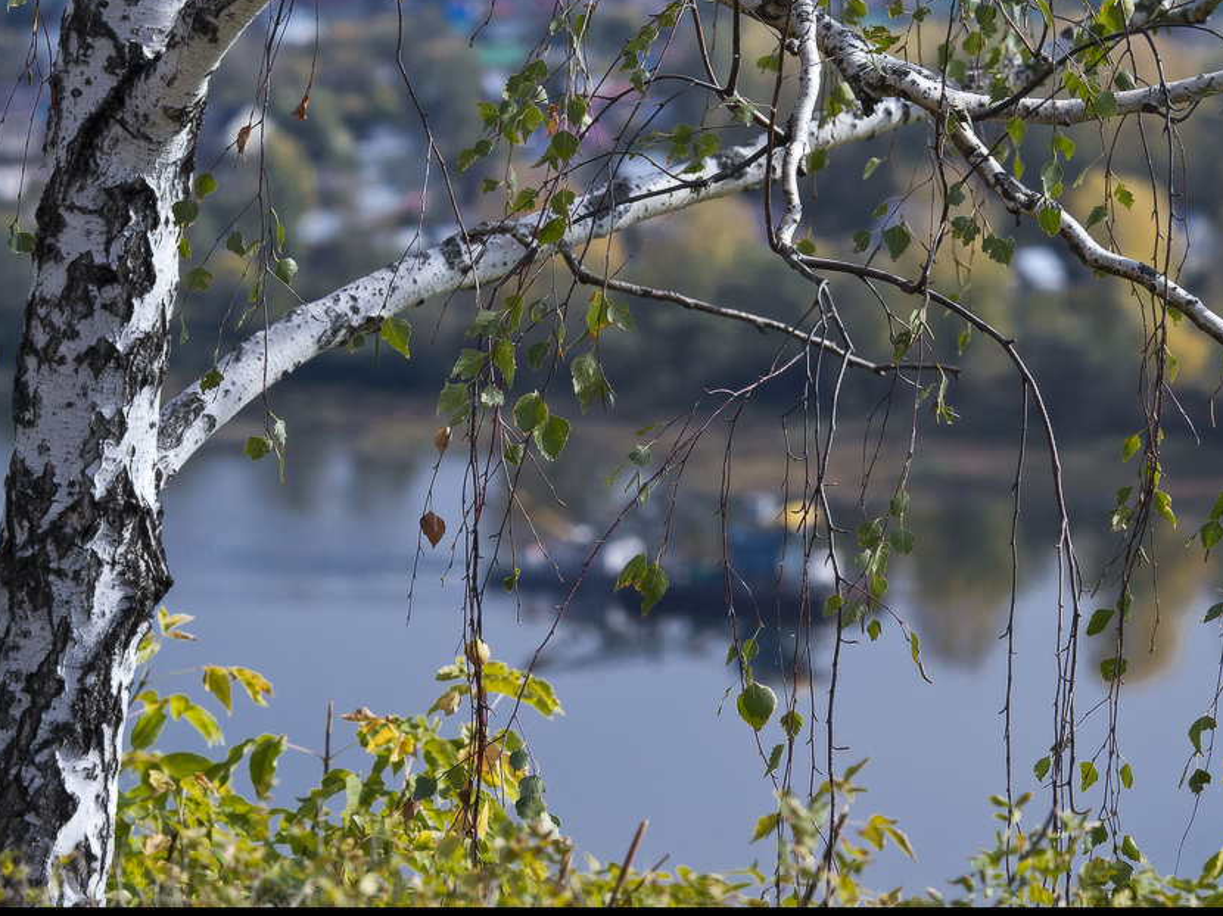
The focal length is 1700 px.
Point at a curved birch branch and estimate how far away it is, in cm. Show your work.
Position in the image: (460, 271)
Endpoints: (165, 407), (902, 100)
Size in pixels = sqrt((902 - 165)^2 + (407 - 100)^2) = 798 px
Real size: about 94.0 cm
Depth = focal length * real size / size in pixels = 1700 * 94.0 / 798 = 200.3 cm
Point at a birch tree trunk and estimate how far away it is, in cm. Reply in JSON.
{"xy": [87, 424], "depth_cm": 181.8}
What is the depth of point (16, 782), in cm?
180.7
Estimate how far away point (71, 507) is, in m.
1.816
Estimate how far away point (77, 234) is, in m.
1.811
